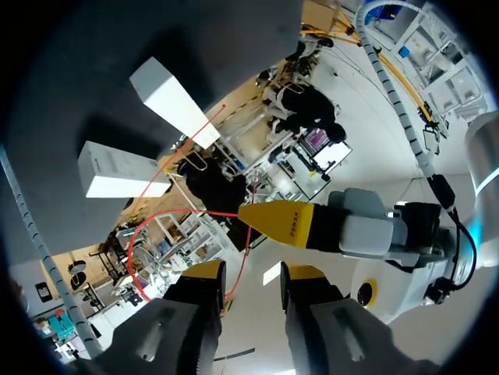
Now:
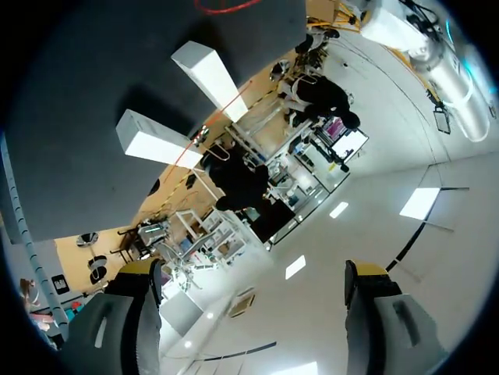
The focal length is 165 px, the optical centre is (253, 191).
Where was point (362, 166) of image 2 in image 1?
[343, 175]
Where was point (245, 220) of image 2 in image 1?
[223, 223]
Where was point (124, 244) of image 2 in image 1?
[102, 247]
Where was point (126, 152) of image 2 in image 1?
[87, 195]
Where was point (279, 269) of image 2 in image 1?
[257, 274]
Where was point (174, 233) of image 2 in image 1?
[151, 237]
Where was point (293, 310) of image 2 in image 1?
[270, 317]
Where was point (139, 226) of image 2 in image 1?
[117, 229]
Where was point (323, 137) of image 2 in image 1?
[305, 145]
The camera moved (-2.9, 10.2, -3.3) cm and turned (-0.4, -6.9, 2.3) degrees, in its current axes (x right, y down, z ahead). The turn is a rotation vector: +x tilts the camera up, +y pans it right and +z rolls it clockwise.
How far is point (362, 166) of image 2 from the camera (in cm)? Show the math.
Match in image 1: (343, 175)
Lens distortion: too large to triangulate
Depth by eye: about 435.2 cm
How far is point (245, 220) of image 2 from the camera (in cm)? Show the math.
Match in image 1: (223, 223)
Lens distortion: small
Without the rotation = (223, 223) rotated by (0.4, 6.9, -2.3) degrees = (244, 222)
Parallax in y = 222 - 220 = 2 px, too small to triangulate
Depth by eye: about 621.0 cm
